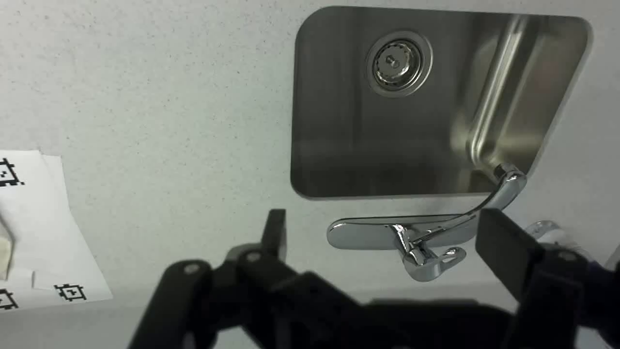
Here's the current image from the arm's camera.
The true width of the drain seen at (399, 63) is 112 mm.
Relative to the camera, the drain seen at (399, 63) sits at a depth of 602 mm.
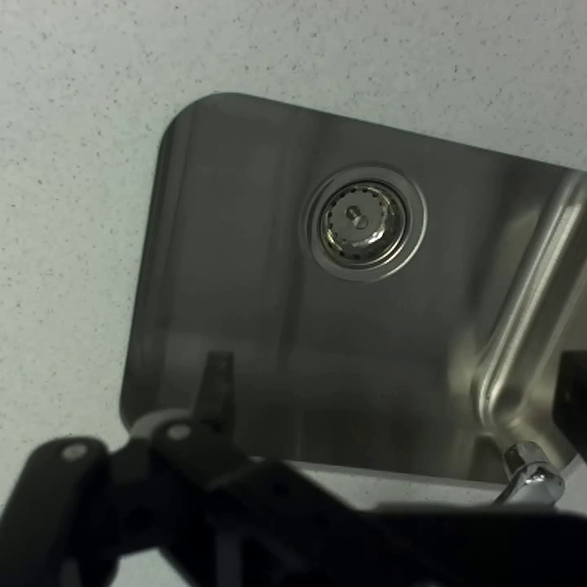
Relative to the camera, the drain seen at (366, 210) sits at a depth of 568 mm.
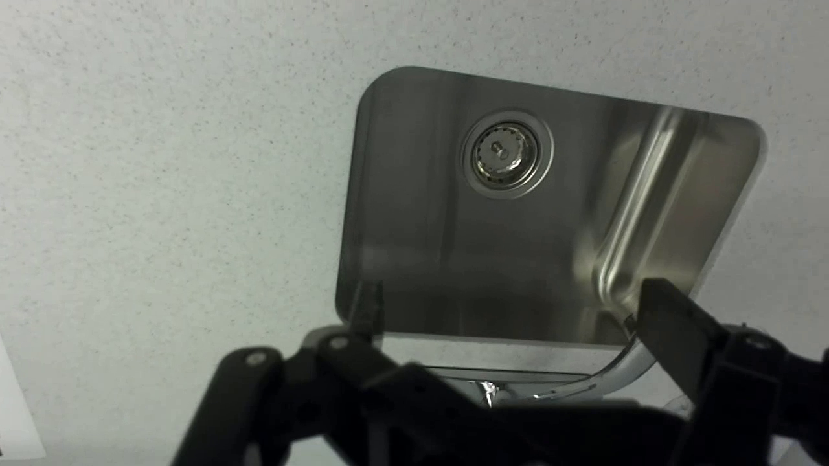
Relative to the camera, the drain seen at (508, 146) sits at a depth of 592 mm.
